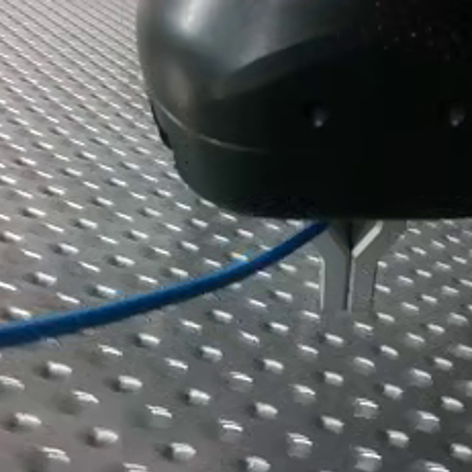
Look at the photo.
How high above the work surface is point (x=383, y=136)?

It's 102 mm up.

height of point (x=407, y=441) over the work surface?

Its height is 0 mm.

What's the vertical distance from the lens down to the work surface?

It's 128 mm up.

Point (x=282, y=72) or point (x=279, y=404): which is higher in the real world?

It's point (x=282, y=72).

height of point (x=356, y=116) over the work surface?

Its height is 104 mm.

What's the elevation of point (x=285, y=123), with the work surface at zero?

It's 101 mm up.

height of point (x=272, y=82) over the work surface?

Its height is 106 mm.

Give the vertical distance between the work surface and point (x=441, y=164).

It's 99 mm up.

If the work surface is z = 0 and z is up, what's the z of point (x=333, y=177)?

Its height is 94 mm.

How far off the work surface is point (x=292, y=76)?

It's 107 mm up.

